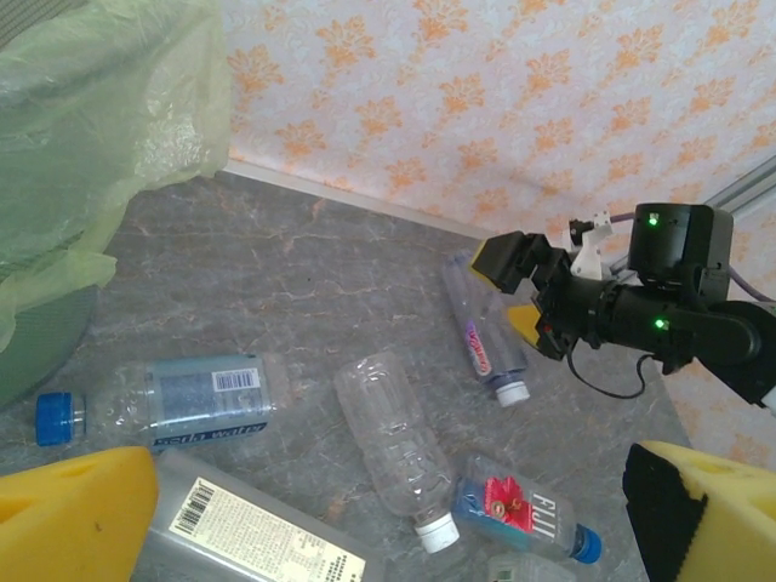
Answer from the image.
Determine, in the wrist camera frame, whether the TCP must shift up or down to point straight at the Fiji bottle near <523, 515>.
Down, in its own frame.

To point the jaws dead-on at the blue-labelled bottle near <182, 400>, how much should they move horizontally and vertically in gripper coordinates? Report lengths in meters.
It's 0.137 metres left and 0.131 metres down.

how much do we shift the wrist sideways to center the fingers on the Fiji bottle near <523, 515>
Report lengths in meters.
My estimate is 0.116 metres right.

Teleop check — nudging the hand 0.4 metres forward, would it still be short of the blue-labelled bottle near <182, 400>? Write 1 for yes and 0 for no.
0

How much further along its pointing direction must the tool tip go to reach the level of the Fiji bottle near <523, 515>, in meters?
That'd be 0.214 metres.

